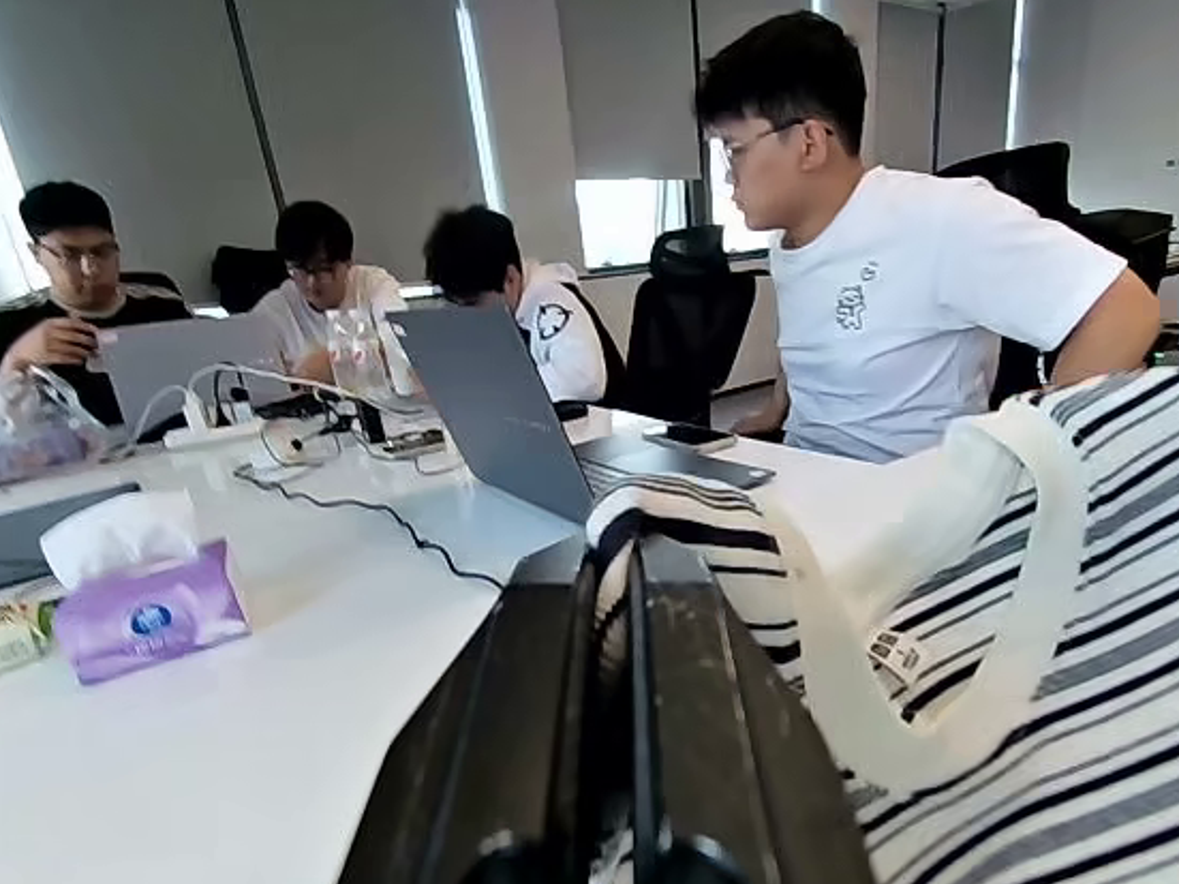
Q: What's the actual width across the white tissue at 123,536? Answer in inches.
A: About 2.3 in
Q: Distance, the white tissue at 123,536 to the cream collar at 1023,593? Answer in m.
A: About 0.605 m
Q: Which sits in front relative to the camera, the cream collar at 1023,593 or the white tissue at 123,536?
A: The cream collar
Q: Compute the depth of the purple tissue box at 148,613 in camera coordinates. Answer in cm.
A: About 47.9 cm
